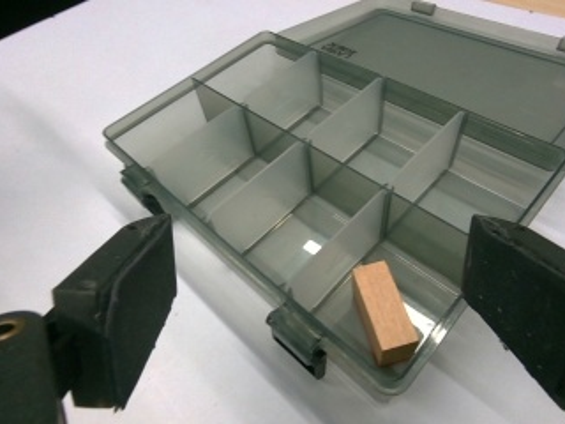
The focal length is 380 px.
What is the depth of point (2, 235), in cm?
23.0
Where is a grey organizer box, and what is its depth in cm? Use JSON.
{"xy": [401, 147], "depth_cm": 23.1}
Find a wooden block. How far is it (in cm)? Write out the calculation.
Location: (389, 325)
Opposite edges: (369, 265), (401, 361)
Apparent span = √((401 − 369)² + (361 − 265)²) = 101 px
Real span ≈ 3.8 cm
Depth = focal length × real span / apparent span = 380 × 3.8 / 101 = 14.3 cm
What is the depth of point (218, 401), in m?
0.158
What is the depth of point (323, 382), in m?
0.158
